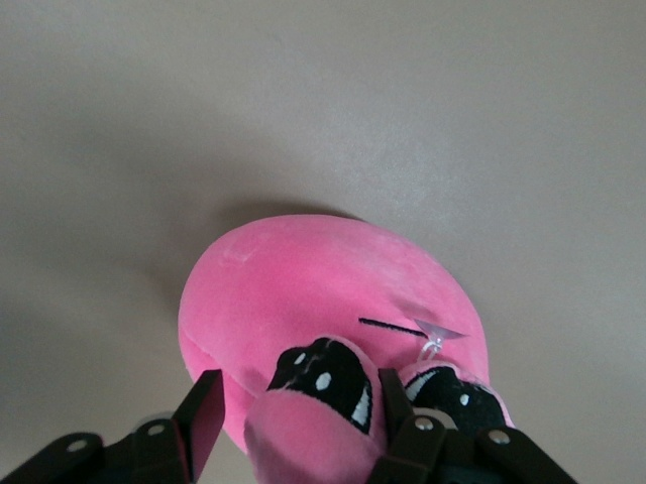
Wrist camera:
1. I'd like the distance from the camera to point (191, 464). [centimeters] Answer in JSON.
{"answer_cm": 11.9}
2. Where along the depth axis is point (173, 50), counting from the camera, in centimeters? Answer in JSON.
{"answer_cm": 24.3}
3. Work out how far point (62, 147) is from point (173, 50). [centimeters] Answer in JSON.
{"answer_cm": 9.6}
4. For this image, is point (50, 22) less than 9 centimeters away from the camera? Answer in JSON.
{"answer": false}
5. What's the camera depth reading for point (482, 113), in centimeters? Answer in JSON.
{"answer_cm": 26.5}
